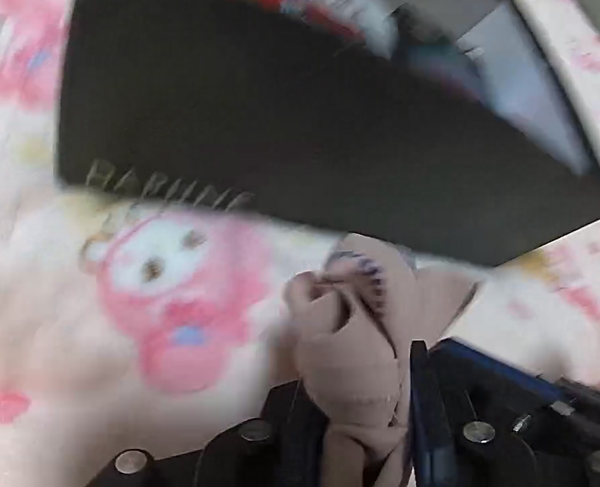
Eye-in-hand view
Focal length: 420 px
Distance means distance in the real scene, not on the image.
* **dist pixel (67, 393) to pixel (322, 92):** 14 cm
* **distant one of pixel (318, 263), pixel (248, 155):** pixel (318, 263)
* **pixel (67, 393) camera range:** 12 cm
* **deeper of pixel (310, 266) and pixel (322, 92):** pixel (310, 266)
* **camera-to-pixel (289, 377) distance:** 16 cm
